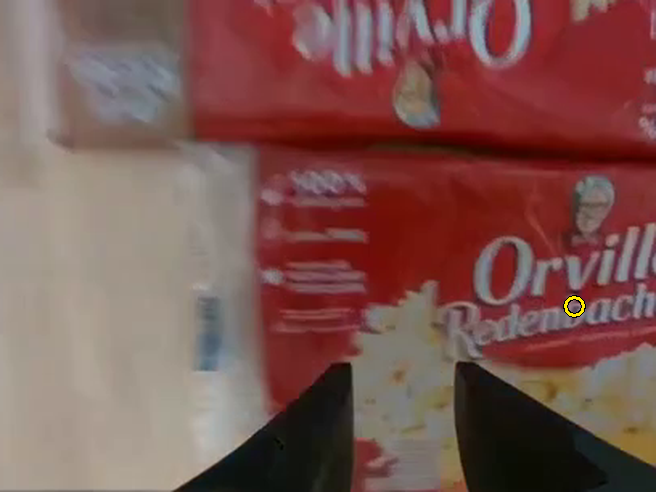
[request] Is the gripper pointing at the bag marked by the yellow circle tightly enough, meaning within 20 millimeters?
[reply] No.
